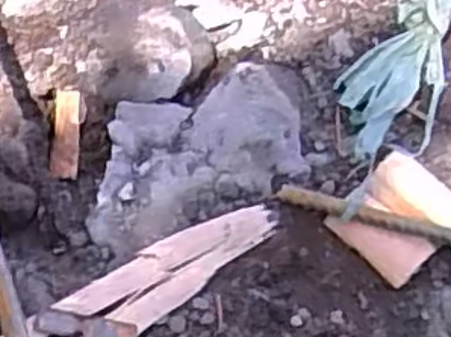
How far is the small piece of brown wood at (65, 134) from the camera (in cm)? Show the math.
Opposite edges: (68, 90), (63, 180)
Real size ≈ 5.5 cm
Size in pixels = √((68 - 63)² + (180 - 90)²) = 90 px
Focal length ≈ 900 px
Distance = focal length × real size / size in pixels = 900 × 5.5 / 90 = 55.0 cm
